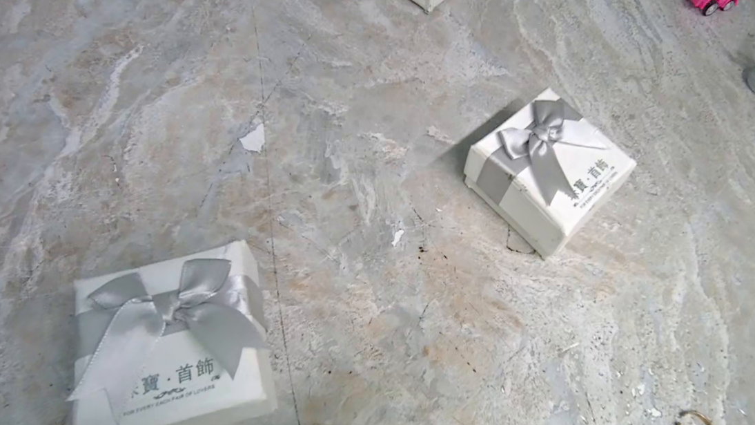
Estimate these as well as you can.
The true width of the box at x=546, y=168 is 7 cm.
